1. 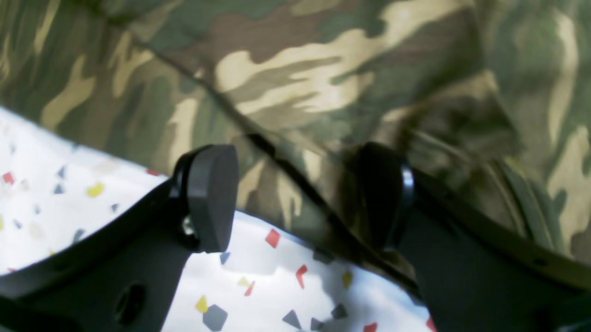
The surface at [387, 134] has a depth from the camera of one hundred thirteen millimetres.
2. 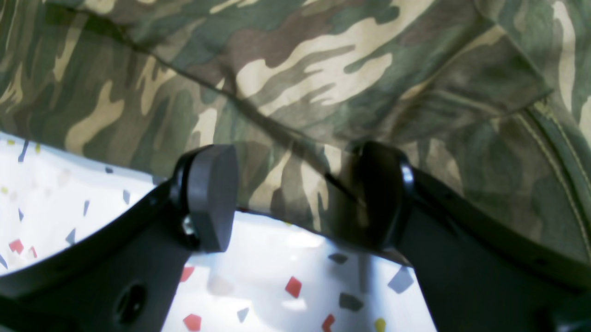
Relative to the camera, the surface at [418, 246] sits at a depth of seventy-eight millimetres.
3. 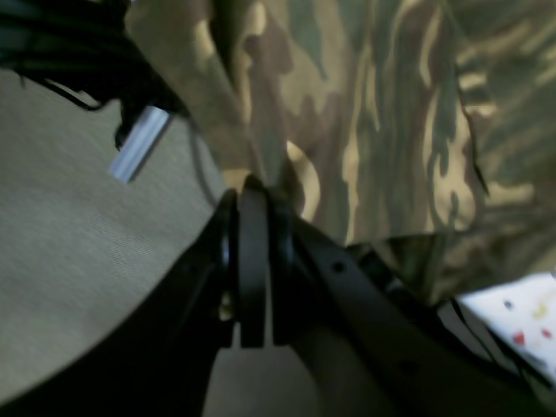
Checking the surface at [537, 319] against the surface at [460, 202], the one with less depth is the surface at [460, 202].
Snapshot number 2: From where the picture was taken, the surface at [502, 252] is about fifty-two millimetres away.
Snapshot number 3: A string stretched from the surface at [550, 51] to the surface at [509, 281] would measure one hundred fifty-nine millimetres.
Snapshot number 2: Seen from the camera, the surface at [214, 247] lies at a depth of eighty-seven millimetres.
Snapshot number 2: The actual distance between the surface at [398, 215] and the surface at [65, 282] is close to eighty-three millimetres.
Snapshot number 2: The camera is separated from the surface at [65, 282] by forty-seven millimetres.
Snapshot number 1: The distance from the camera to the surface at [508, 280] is fifty-one millimetres.
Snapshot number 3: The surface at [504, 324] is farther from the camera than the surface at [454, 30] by seventy-three millimetres.
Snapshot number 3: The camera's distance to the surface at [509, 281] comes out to two hundred eighty-four millimetres.
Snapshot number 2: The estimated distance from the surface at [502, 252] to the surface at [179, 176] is eighty-five millimetres.
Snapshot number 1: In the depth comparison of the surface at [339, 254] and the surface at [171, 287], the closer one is the surface at [171, 287].
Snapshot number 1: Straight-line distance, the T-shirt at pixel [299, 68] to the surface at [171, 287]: one hundred thirteen millimetres.
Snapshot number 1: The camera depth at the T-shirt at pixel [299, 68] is one hundred thirty-four millimetres.
